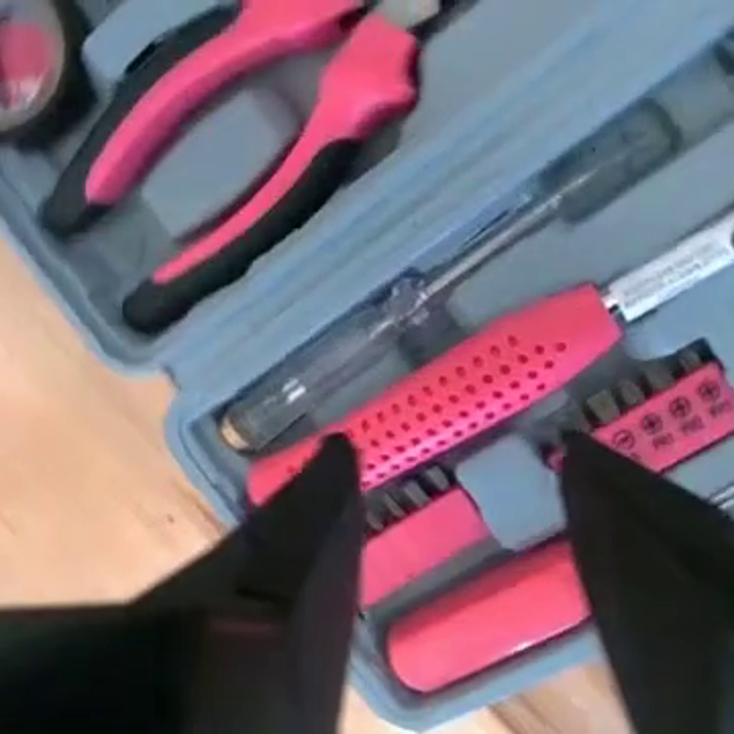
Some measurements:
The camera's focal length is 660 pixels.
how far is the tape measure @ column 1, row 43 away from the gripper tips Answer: I'd put it at 185 millimeters.
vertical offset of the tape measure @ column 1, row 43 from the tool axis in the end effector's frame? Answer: It's 77 millimeters up.
